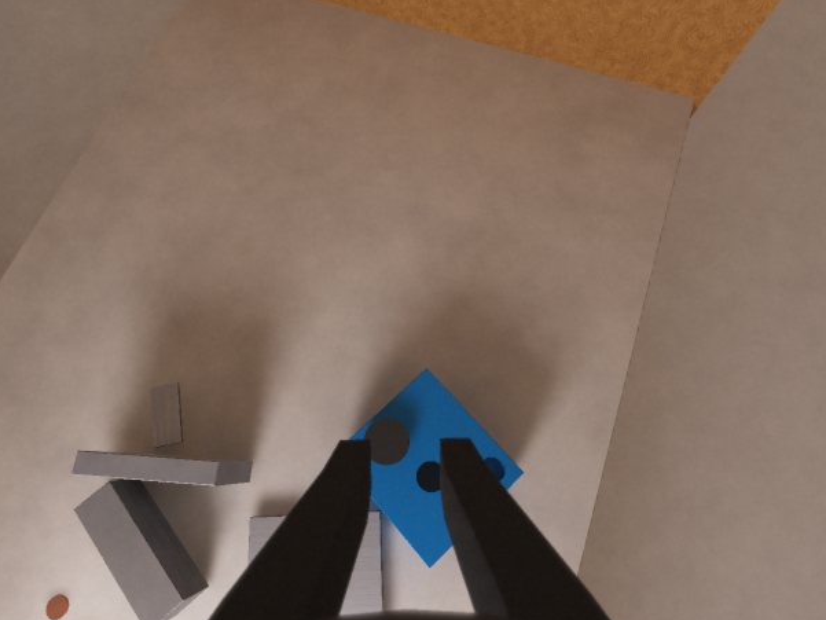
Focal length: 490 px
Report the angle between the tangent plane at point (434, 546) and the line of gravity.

90°

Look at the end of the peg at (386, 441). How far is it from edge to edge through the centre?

4 cm

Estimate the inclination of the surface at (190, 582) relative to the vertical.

0°

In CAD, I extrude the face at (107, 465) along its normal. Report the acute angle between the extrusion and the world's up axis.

0°

